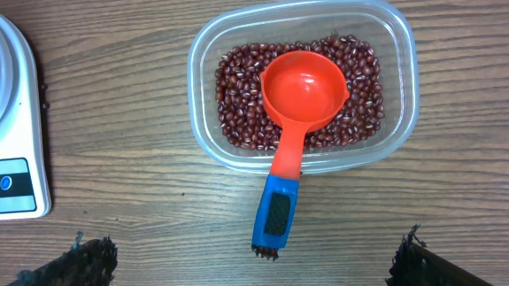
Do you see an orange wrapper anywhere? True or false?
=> false
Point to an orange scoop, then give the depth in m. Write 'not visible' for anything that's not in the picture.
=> [303, 88], 0.233 m
